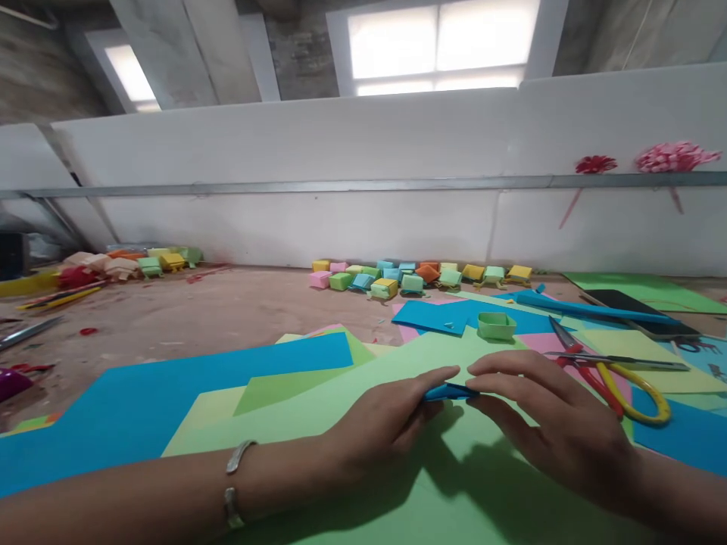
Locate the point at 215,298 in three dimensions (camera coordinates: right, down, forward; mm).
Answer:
(-320, 77, 568)

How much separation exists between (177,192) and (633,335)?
1.029 meters

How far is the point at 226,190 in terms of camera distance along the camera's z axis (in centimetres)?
65.1

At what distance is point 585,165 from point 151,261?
1.067m

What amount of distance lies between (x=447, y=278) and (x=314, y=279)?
296 mm

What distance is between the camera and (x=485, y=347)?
0.328 meters

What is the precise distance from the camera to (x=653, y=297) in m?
0.404

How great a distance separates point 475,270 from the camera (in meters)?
0.526

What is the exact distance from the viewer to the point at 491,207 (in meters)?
0.530

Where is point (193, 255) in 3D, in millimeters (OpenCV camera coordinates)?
(-512, -70, 799)

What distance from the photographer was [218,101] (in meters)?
1.500

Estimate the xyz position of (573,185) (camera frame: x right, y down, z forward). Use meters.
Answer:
(0.417, -0.228, 0.434)

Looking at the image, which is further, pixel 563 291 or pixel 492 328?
pixel 563 291

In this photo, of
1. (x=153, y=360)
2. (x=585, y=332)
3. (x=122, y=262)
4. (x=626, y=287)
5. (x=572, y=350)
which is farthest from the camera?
(x=122, y=262)

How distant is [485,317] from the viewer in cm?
36.0

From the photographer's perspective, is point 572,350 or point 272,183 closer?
point 572,350

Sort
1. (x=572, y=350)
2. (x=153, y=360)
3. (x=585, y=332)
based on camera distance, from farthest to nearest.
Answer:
(x=153, y=360) > (x=585, y=332) > (x=572, y=350)

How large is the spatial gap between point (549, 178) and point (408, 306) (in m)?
0.433

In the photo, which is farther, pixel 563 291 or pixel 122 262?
pixel 122 262

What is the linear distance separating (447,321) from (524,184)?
0.401 m

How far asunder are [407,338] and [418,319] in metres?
0.057

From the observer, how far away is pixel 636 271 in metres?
0.510

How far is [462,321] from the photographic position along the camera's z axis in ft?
1.274
